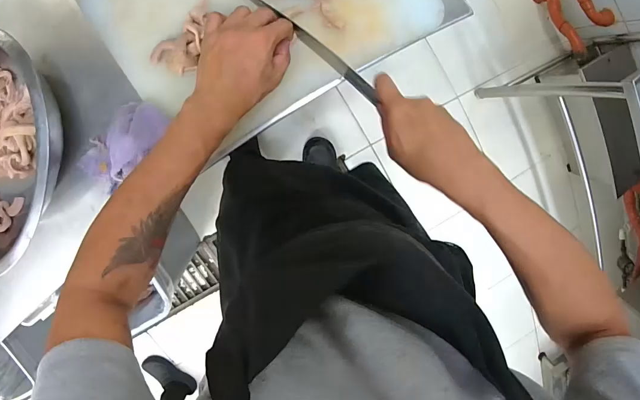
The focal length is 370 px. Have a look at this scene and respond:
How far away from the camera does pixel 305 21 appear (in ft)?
1.343

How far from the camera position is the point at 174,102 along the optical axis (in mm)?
421

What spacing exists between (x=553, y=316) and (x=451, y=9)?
0.394 m

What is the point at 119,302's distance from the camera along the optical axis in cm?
31.1

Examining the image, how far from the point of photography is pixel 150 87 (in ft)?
1.360

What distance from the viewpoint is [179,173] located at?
34.1 cm

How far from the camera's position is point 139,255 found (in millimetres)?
319

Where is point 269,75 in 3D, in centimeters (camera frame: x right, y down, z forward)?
(-4.9, -13.0, 36.6)

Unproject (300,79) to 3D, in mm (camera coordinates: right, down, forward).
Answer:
(-20, -148, 434)

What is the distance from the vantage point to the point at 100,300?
0.287m

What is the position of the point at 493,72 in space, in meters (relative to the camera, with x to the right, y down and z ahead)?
(0.737, -0.557, 1.368)

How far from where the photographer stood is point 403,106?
354 mm

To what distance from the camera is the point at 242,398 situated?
0.600ft

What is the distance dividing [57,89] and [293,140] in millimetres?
951
